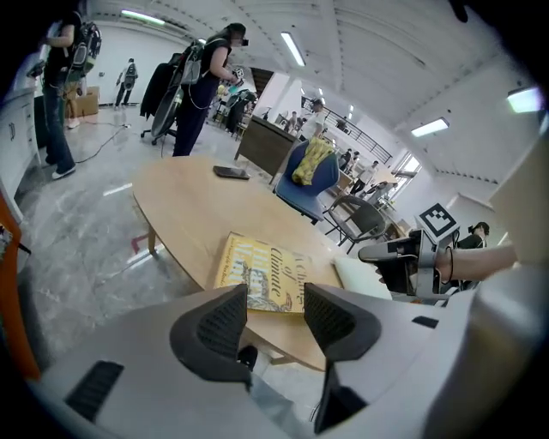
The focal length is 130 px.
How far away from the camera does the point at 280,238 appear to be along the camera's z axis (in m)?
0.401

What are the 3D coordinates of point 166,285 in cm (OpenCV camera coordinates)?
(-53.1, 32.0, 49.2)

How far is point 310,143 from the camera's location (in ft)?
2.893

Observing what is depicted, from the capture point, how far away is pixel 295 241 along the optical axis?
1.406 ft

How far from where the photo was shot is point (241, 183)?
532 mm

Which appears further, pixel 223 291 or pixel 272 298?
pixel 272 298

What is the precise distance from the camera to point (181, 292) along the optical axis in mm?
510

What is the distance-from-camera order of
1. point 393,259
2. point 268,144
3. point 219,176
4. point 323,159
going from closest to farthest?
1. point 393,259
2. point 219,176
3. point 323,159
4. point 268,144

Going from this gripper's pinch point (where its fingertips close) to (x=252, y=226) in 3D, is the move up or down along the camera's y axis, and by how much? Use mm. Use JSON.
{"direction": "up", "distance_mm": 37}

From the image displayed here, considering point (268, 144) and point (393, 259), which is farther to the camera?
point (268, 144)

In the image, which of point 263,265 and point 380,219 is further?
point 380,219

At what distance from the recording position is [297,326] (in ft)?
0.744

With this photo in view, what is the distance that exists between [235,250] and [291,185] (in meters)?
0.780

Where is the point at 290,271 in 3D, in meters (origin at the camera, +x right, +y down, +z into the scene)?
(0.037, 0.117, 0.290)

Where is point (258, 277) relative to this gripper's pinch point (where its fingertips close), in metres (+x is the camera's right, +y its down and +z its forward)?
(-0.039, 0.057, 0.132)

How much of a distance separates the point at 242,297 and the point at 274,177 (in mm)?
1801

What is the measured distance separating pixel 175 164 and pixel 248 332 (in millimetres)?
572

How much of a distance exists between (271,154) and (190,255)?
172.4 cm

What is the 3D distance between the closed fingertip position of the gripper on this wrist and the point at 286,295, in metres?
0.166

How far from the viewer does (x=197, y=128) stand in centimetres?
90.8

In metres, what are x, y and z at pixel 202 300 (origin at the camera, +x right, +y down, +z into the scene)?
(-0.049, 0.054, 0.074)

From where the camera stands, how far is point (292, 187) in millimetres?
929

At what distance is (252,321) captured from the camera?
0.656 ft

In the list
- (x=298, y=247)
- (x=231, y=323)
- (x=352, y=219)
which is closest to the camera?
(x=231, y=323)

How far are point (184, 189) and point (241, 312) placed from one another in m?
0.389

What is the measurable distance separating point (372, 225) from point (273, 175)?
1361 mm

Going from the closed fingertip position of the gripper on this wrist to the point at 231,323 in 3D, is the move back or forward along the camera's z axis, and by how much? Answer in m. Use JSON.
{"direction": "back", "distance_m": 0.026}
